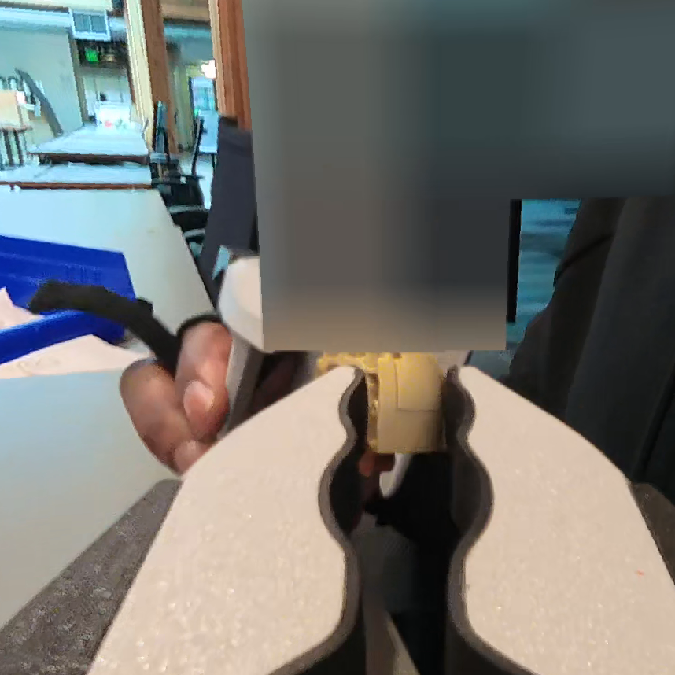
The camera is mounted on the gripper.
From this vantage point, how far off is pixel (662,638) in millimeters? Answer: 63
Need depth of pixel (230,654) from the camera. Report lengths in millimeters. Answer: 66
Let me know the depth of pixel (70,276). Report lengths in millimeters. Answer: 866
Determine the distance from pixel (390,515) to pixel (70,276). Report lengths in millimeters. Answer: 696
What's the camera depth reading for pixel (390,515) in millimeters? Answer: 285
Say how far pixel (662,638) is from pixel (230,654). Report lengths in millimeters. Answer: 48
